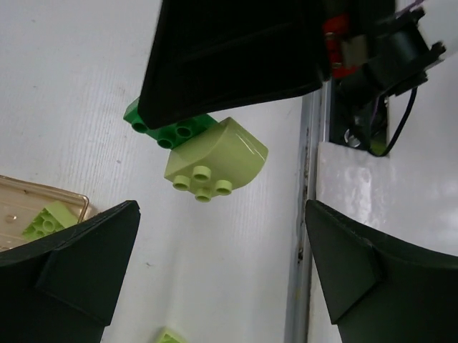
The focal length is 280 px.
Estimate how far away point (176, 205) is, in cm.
34.6
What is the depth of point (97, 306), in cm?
10.6
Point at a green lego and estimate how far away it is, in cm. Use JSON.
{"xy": [54, 218], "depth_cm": 27.6}
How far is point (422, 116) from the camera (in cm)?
50.1
